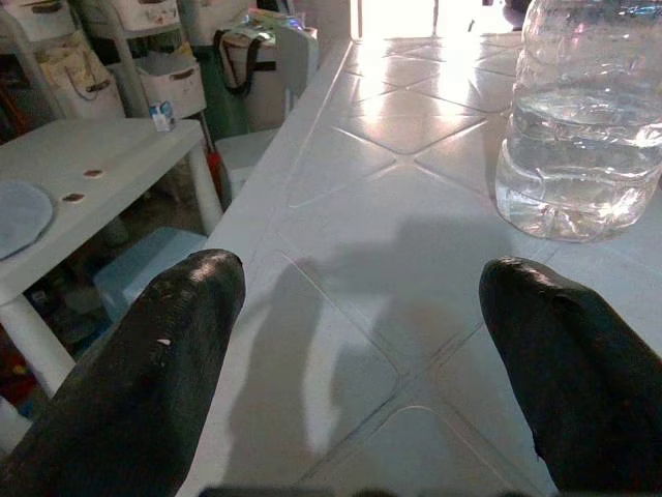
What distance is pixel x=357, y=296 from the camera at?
Pixel x=357, y=296 is at a depth of 16.4 centimeters.
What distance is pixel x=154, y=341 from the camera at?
Pixel x=154, y=341 is at a depth of 6.3 centimeters.
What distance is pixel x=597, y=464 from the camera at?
Pixel x=597, y=464 is at a depth of 6.3 centimeters.
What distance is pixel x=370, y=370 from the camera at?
Pixel x=370, y=370 is at a depth of 13.5 centimeters.
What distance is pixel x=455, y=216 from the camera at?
Pixel x=455, y=216 is at a depth of 20.5 centimeters.
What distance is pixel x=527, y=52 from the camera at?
Pixel x=527, y=52 is at a depth of 15.5 centimeters.
